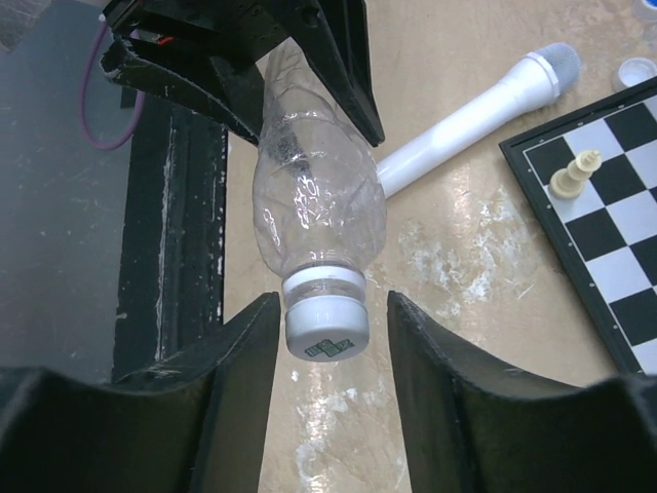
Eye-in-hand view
Would sliding the white microphone rightward in the image start closing the horizontal gap to the bottle near (318,190)?
no

Does a tool sliding straight from the cap near (634,71) to the bottle near (318,190) move toward the image's left edge?
yes

Which side edge of the image, right or left, would the cap near (634,71) reach if pushed sideways along the longest route out?
left

If I add a logo on one half, which half makes it overlap the white microphone, left or right?
right

